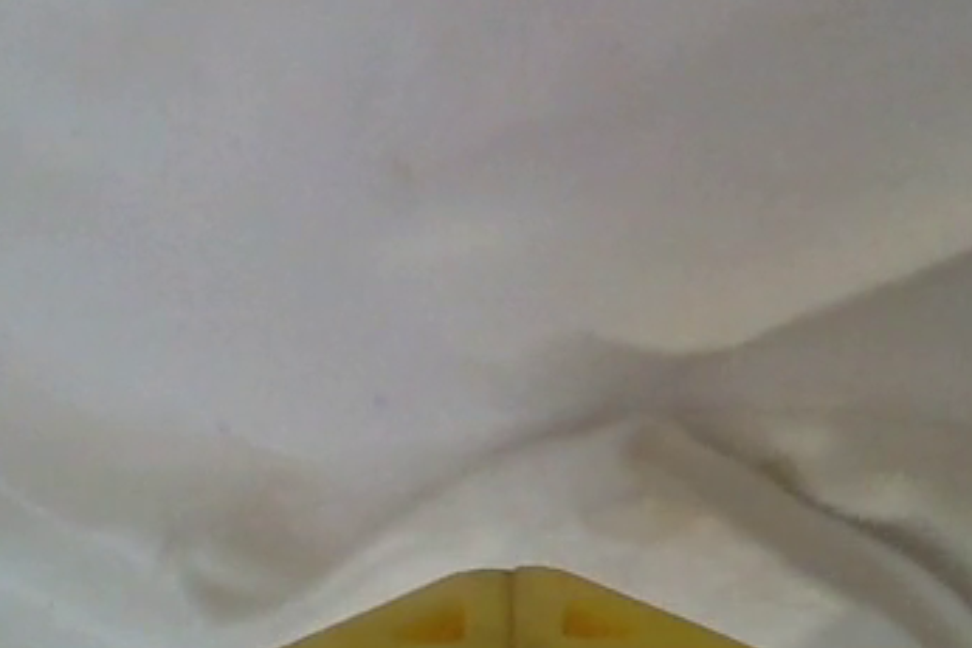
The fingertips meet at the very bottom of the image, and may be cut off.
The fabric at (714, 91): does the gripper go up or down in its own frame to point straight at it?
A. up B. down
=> A. up
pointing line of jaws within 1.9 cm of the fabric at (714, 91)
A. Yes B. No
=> B. No
